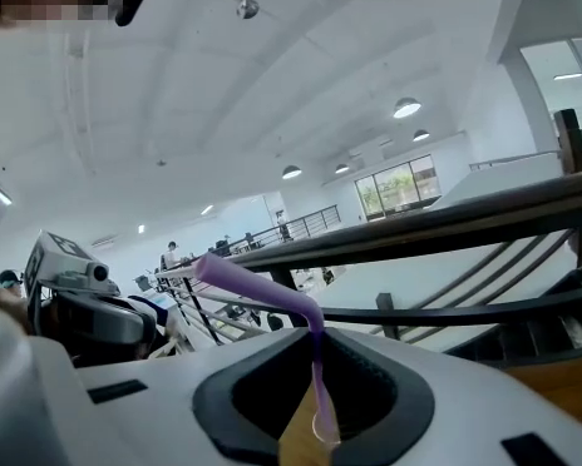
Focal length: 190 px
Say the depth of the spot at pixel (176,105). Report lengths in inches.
113.0 in
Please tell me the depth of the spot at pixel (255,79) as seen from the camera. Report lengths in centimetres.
293.3 cm
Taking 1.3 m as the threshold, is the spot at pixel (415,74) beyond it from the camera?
yes
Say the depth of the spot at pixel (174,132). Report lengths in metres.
3.594 m
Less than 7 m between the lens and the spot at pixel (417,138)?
yes
